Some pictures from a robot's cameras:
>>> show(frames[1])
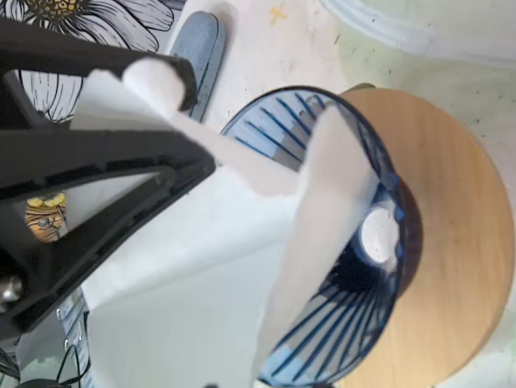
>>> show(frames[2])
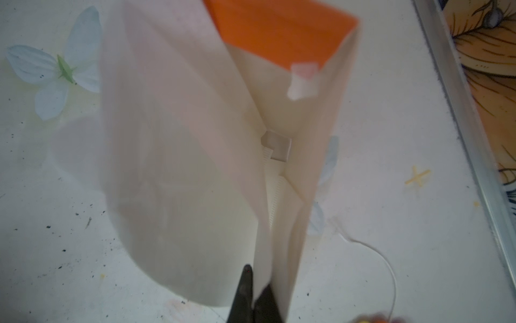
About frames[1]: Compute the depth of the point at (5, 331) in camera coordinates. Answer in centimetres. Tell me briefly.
13.6 cm.
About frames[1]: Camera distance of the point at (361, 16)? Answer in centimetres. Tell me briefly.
34.3 cm.
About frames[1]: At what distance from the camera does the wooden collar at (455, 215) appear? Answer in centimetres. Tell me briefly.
16.6 cm, roughly.
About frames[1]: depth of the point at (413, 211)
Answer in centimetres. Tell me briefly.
17.7 cm, roughly.
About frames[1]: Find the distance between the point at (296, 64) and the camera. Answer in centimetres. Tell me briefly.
Roughly 38.7 cm.
